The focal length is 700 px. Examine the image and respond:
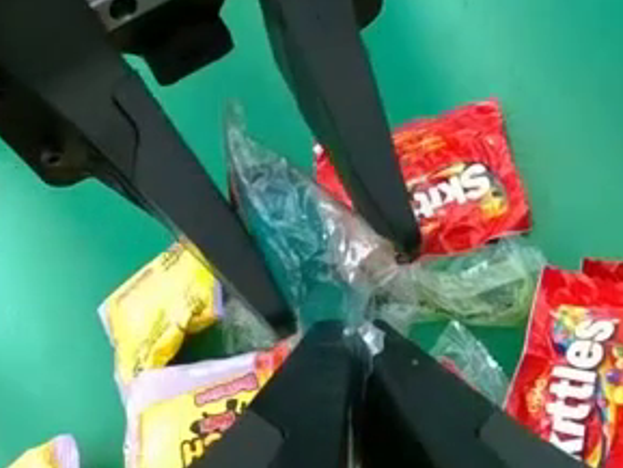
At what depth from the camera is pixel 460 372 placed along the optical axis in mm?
238

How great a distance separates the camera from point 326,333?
9.8cm

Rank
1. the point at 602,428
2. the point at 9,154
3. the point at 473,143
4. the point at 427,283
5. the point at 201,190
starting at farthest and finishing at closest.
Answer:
the point at 9,154, the point at 473,143, the point at 427,283, the point at 602,428, the point at 201,190

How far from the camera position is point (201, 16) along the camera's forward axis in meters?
0.17

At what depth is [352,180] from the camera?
124 mm

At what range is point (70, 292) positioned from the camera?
1.211 feet

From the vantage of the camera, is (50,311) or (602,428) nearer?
(602,428)

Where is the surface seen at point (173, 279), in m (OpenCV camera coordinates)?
(-0.062, 0.020, 0.310)

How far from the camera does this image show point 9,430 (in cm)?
33.9

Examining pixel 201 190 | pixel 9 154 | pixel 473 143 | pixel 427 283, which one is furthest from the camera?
pixel 9 154

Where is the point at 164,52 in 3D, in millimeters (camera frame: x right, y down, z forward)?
(-37, -45, 173)

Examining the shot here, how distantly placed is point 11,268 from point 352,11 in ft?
1.10

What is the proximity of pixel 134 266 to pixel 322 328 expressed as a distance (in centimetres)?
27.2

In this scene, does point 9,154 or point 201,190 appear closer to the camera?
point 201,190

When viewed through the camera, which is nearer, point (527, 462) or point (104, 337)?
point (527, 462)

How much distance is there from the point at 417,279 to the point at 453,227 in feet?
0.09

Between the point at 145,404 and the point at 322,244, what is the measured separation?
0.570ft

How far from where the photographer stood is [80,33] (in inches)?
4.87

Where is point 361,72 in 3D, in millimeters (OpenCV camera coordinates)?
(9, -29, 125)

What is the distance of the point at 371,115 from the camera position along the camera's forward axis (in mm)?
123

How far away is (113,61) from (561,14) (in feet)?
0.81

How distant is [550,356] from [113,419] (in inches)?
7.56

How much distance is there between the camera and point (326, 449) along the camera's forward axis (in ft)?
0.22
